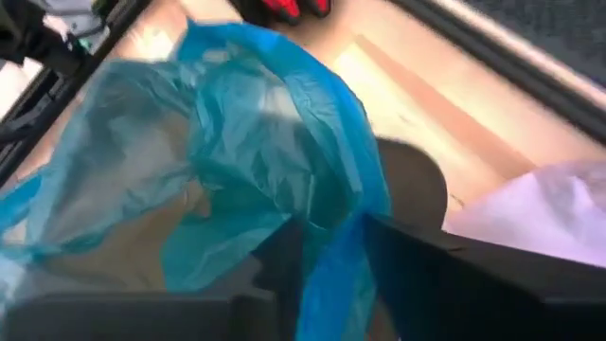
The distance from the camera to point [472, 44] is 33.5 centimeters.
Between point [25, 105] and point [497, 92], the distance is 70.0 centimeters.
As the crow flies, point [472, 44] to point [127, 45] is 50.1 centimeters.
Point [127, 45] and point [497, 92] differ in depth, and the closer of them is point [497, 92].
